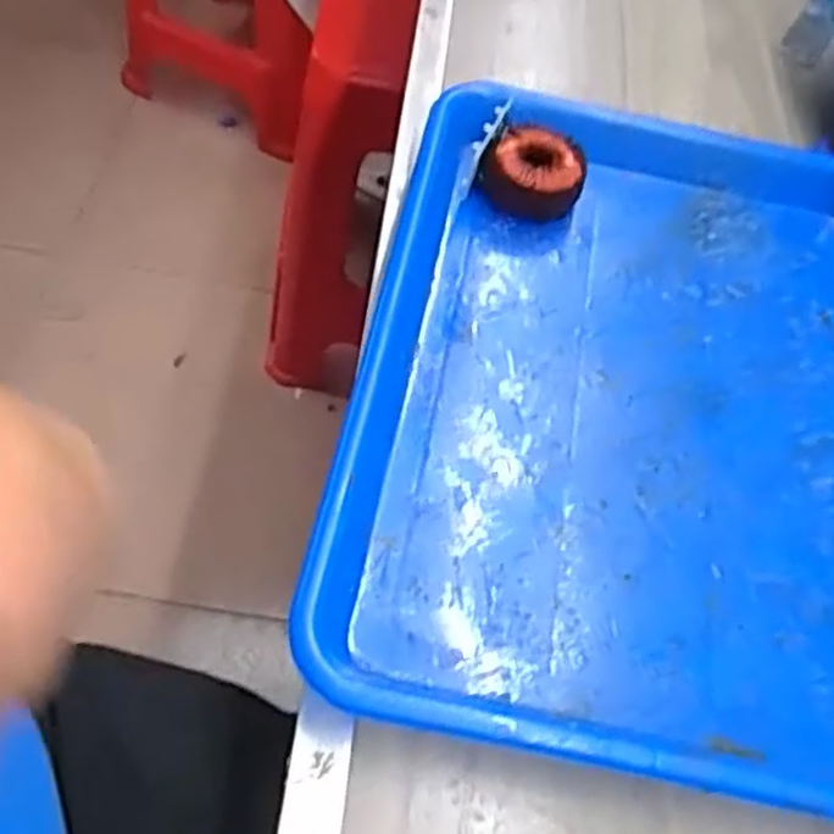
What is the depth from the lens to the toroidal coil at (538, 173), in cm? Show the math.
Edges: (477, 173), (586, 173)
Real span across the view ≈ 5.6 cm
Span in pixels = 586 - 477 = 109 px
Focal length ≈ 860 px
Distance = focal length · real span / span in pixels = 860 · 5.6 / 109 = 44.2 cm
